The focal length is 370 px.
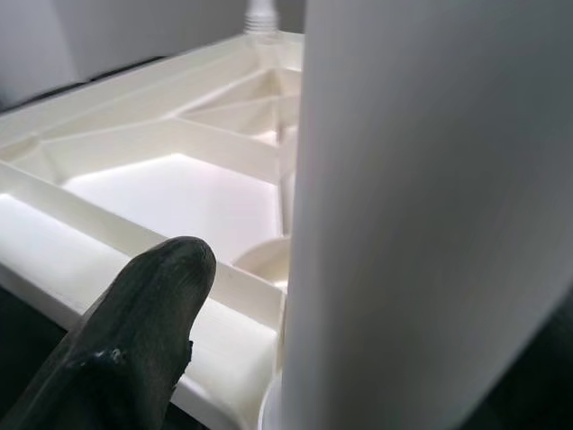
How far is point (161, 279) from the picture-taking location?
2.70 inches

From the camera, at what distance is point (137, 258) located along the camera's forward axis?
0.315ft

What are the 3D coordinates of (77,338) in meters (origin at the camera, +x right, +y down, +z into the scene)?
(-0.035, 0.021, 0.062)

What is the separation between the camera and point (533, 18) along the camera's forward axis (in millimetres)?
93

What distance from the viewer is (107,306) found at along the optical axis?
0.064m

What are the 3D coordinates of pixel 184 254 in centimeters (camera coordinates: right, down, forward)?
(-2.1, 0.8, 7.6)

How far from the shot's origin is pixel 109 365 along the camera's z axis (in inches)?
2.32

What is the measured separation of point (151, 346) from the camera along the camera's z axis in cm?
6.2

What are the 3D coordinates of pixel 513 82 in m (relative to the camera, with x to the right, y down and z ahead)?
(0.053, -0.031, 0.085)

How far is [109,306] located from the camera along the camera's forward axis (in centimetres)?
6.4

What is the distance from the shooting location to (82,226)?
16.9 centimetres

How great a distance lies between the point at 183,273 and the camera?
7.4 centimetres
